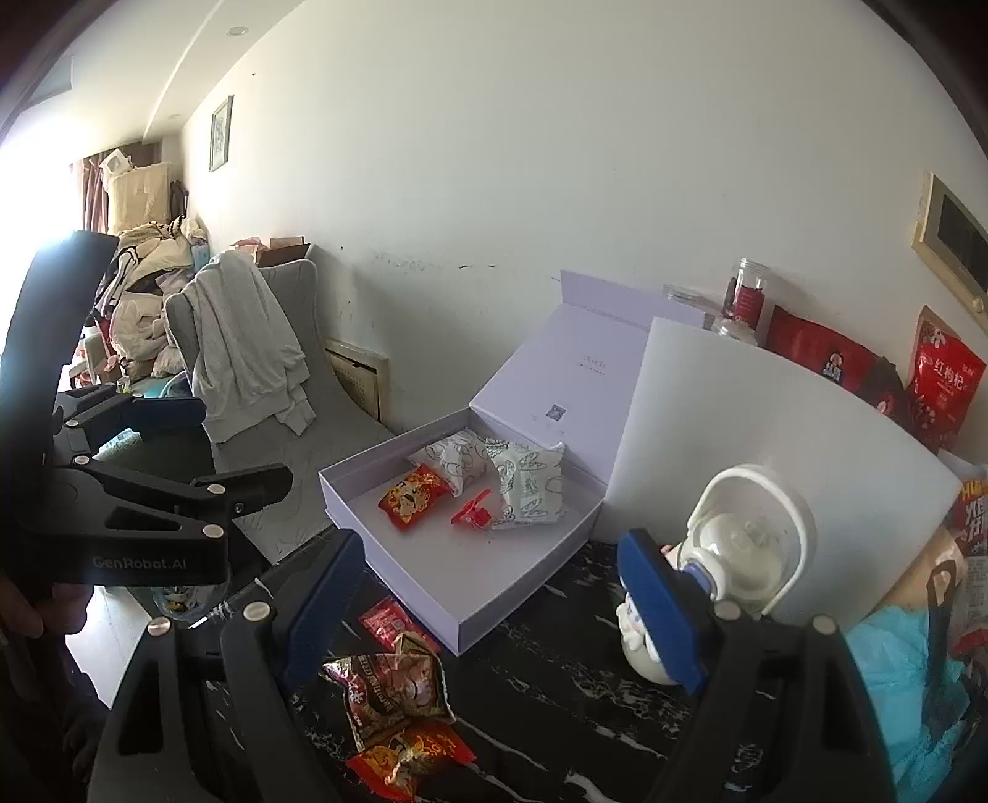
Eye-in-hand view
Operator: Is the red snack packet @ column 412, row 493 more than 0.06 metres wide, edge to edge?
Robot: nope
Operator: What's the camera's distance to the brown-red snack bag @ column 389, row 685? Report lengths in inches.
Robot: 8.6 inches
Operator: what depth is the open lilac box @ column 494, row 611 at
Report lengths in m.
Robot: 0.281 metres
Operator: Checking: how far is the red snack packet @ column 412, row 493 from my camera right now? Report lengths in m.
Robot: 0.392 metres
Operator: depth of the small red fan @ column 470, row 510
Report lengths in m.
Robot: 0.387 metres
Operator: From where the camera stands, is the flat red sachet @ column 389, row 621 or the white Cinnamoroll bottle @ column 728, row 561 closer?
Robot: the white Cinnamoroll bottle
